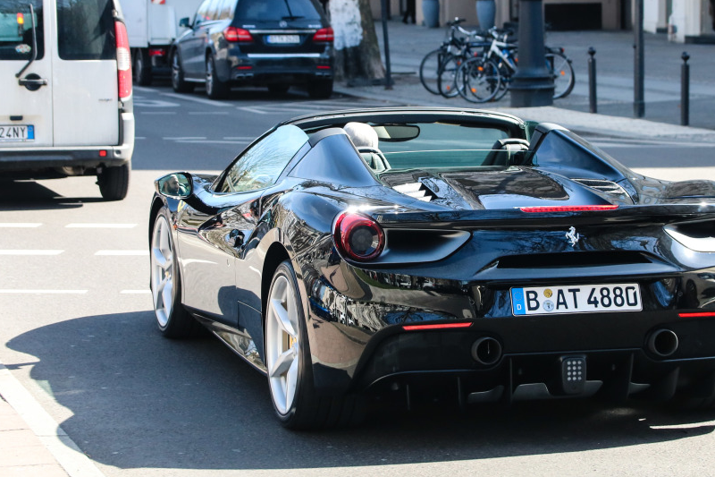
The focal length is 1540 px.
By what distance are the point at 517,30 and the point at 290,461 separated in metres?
21.6

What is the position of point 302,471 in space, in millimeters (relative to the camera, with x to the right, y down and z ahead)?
(-186, 791, 5289)

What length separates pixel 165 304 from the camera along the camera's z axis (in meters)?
7.71

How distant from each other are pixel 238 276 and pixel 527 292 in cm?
158

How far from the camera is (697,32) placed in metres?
36.1

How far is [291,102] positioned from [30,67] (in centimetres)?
1200

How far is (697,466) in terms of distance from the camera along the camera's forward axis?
524cm

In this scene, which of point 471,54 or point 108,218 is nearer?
point 108,218

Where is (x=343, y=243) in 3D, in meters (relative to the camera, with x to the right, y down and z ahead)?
(-0.05, 0.02, 5.32)

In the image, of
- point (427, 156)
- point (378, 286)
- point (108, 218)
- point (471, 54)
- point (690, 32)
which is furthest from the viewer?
point (690, 32)

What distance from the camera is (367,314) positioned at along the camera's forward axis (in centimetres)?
527

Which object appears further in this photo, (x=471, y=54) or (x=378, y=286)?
(x=471, y=54)

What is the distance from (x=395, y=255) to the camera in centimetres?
530

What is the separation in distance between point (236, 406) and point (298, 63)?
18.7 metres

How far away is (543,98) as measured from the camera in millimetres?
22166

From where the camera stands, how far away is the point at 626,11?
44.2 meters

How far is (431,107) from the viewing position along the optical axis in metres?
6.57

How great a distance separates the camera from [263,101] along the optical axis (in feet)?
81.7

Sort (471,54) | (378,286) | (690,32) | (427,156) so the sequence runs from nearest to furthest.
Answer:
1. (378,286)
2. (427,156)
3. (471,54)
4. (690,32)

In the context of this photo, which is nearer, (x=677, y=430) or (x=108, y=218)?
(x=677, y=430)

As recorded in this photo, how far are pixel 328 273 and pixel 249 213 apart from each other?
106 cm

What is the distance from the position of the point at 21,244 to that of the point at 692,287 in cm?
643

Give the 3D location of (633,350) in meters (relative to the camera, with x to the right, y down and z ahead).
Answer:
(0.96, 0.39, 5.37)
